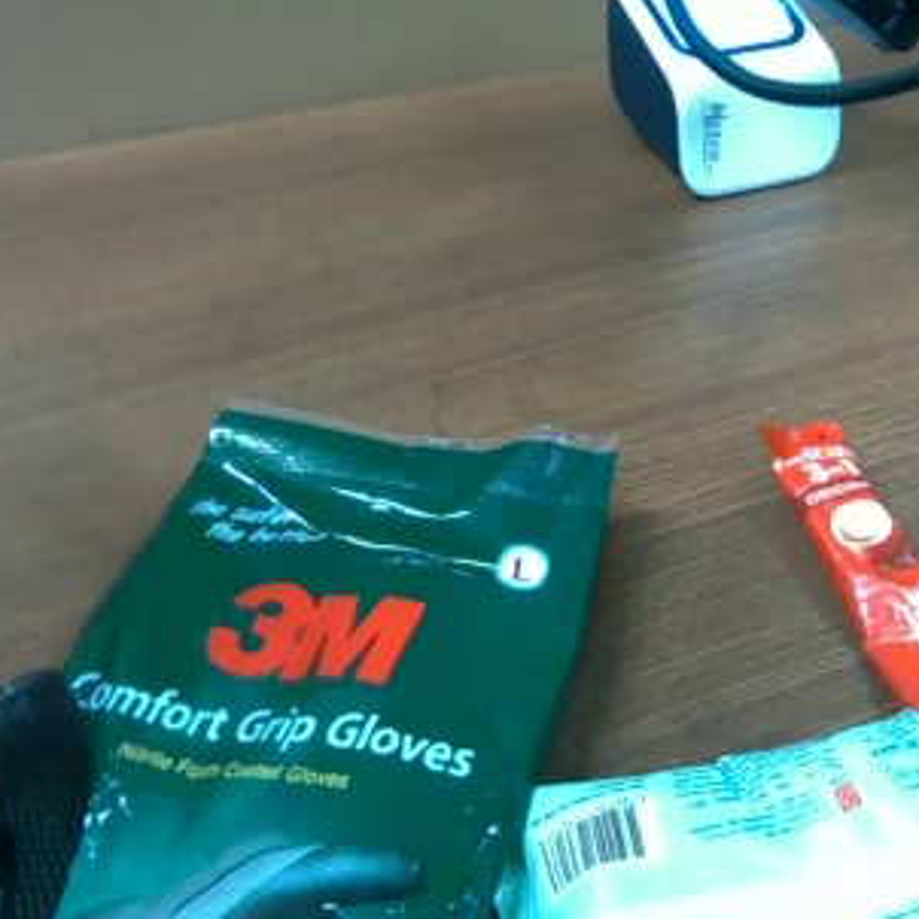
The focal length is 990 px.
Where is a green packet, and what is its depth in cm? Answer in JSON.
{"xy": [327, 649], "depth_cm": 25.9}
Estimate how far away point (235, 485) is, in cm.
30.9
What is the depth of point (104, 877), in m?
0.21
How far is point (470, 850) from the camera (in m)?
0.21
